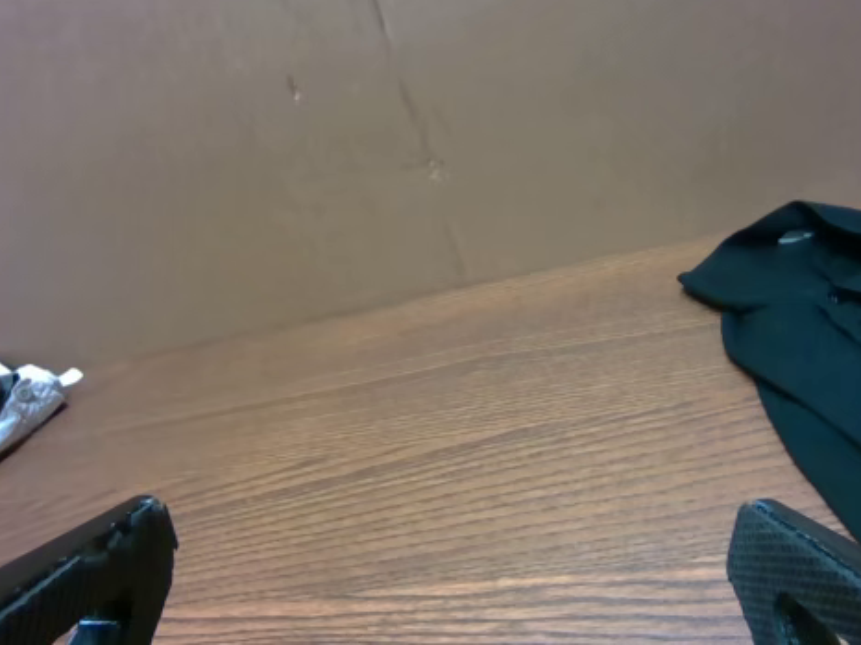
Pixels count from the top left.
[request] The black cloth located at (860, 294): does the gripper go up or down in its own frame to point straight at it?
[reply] Down.
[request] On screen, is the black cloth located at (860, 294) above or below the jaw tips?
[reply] Above.
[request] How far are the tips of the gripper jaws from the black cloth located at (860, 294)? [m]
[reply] Around 0.400 m.
